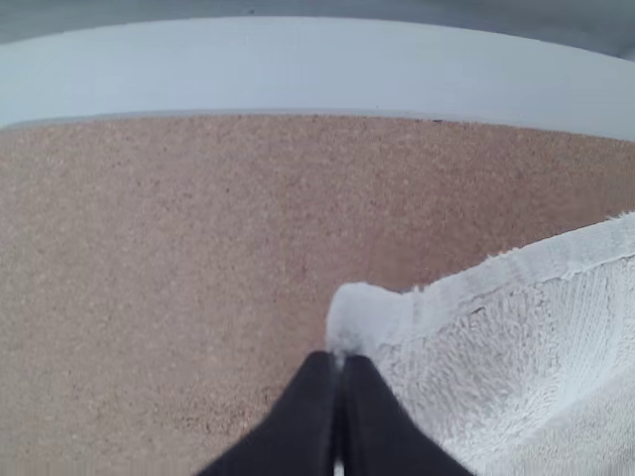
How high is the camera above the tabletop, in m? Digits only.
0.203
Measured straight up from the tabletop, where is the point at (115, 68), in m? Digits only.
0.000
